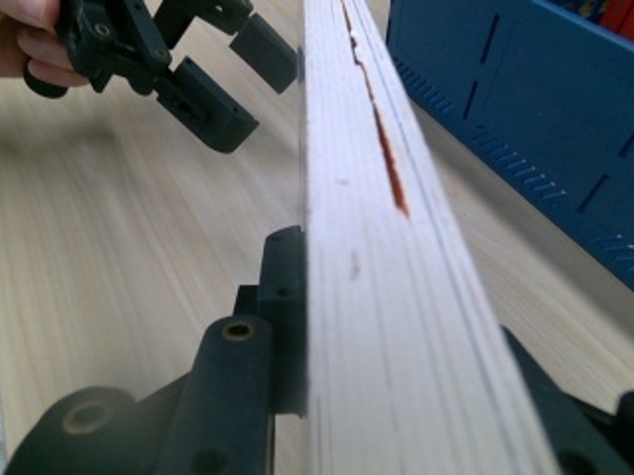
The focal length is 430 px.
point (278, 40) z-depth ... 23.6 cm
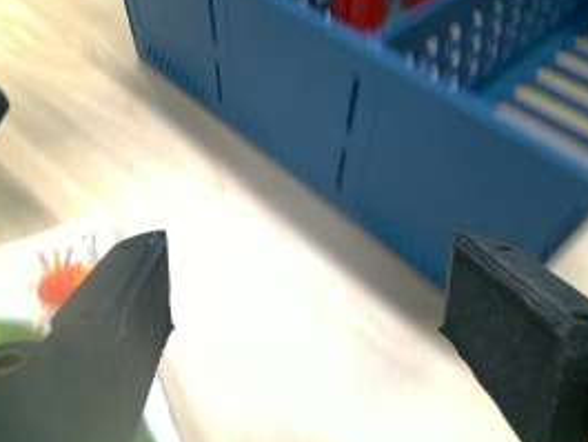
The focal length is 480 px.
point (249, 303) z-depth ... 20.1 cm
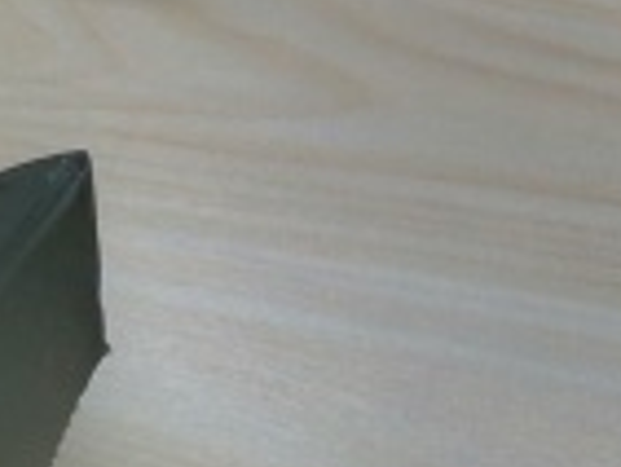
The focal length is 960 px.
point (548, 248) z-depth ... 16.4 cm
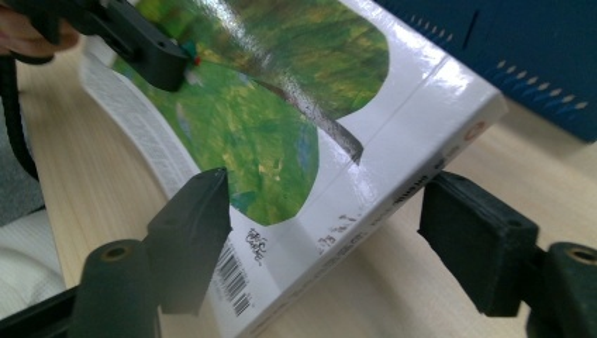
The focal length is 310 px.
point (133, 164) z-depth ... 19.7 cm
